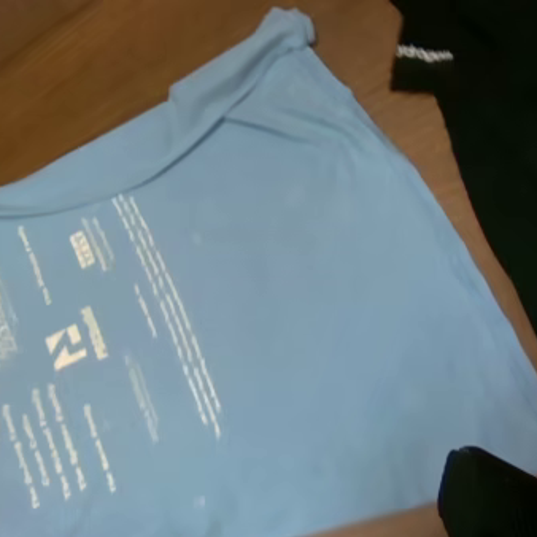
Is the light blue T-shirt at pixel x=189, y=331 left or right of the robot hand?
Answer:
left
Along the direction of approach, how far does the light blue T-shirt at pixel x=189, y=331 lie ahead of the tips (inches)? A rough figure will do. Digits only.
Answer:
14
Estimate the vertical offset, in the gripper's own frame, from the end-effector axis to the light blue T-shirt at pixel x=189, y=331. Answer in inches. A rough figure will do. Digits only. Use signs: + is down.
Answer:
7
